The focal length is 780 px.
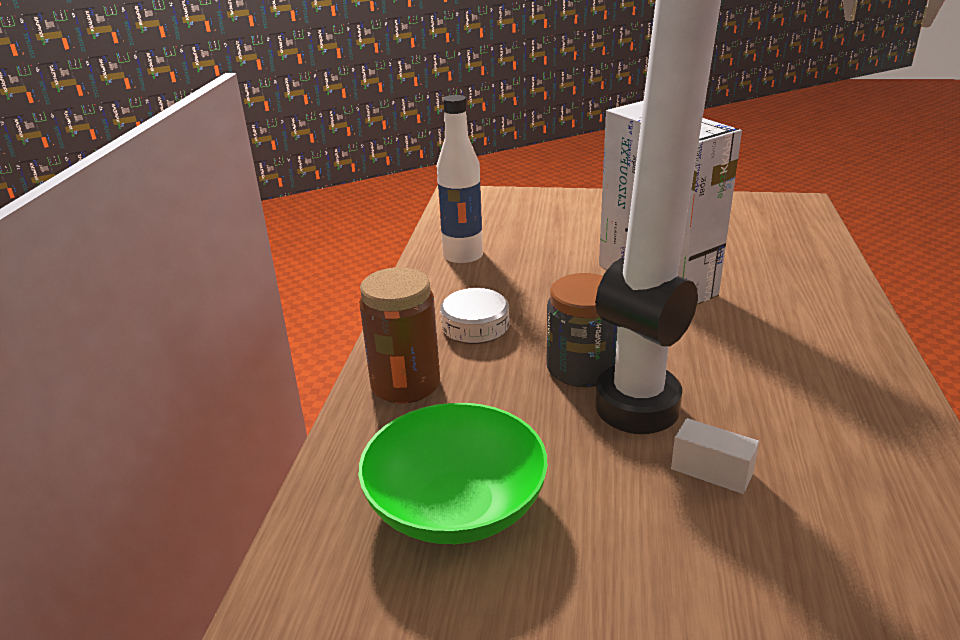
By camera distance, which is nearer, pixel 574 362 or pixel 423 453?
pixel 423 453

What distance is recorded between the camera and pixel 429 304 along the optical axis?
0.811 meters

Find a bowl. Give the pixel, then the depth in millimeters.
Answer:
[453,472], 752 millimeters

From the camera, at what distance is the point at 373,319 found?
799 millimetres

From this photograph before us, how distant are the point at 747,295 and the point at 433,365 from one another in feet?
1.466

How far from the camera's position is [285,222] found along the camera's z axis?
10.944 ft

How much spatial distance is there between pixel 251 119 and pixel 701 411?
297.7 centimetres

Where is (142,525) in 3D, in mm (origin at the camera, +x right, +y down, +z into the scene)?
(-491, 299, 1138)

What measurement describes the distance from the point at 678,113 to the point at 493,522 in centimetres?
37.0

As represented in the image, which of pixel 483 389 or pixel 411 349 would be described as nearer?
pixel 411 349

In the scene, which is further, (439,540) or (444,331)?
(444,331)

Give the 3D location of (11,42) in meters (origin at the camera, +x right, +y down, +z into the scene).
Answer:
(-1.710, -1.013, 2.855)

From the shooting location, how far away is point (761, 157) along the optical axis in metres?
3.787

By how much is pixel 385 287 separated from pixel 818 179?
3.220 metres

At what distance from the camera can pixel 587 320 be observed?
0.819 metres

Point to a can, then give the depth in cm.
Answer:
(475, 315), 94.1 cm

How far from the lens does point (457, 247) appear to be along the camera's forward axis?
1.124 metres

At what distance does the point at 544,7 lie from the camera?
374.7cm

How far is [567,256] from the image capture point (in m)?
1.141
